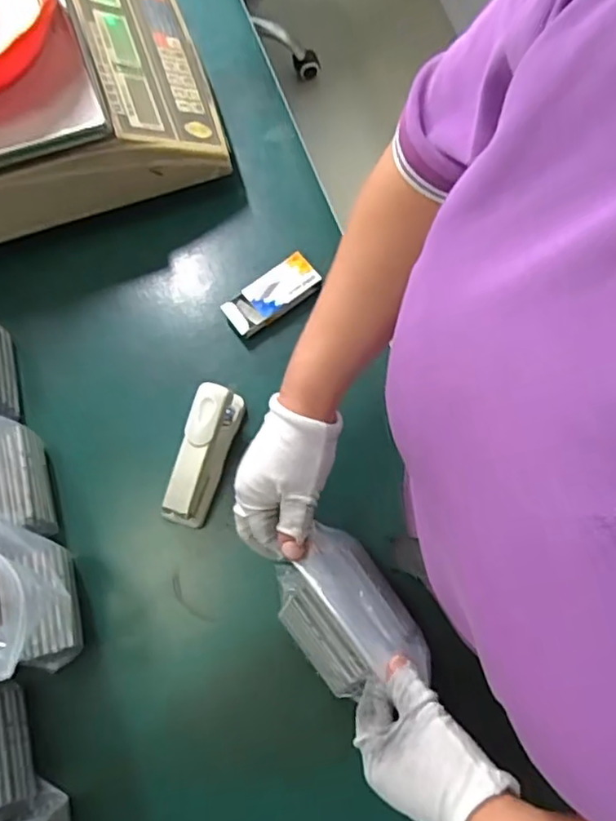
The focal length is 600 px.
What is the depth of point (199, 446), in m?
0.51
